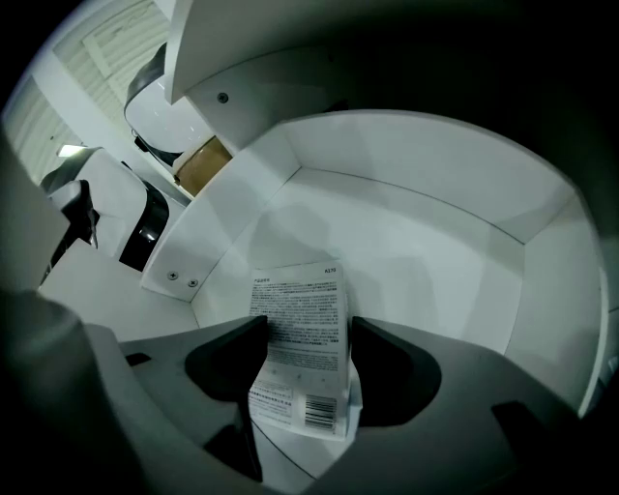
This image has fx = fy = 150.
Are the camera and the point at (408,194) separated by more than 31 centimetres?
no
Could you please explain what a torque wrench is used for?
A torque wrench is used to tighten a nut or bolt to a specific torque.
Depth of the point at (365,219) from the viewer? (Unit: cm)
~14.2 centimetres
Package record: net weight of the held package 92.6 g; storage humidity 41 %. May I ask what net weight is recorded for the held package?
It is recorded as 92.6 g.
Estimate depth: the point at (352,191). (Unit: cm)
~16.5 centimetres
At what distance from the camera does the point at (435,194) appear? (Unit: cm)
~11.7 centimetres
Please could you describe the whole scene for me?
A gripper with dark finger pads is holding a white, printed package over a pale, walled compartment. At the upper left there are white and black machine-like parts and a small brown object. The view is dim and rounded, with dark edges.
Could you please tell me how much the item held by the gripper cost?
Sorry, the photo can't show that.
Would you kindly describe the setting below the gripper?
Below the gripper is a white, walled tray or compartment with a smooth, flat bottom.
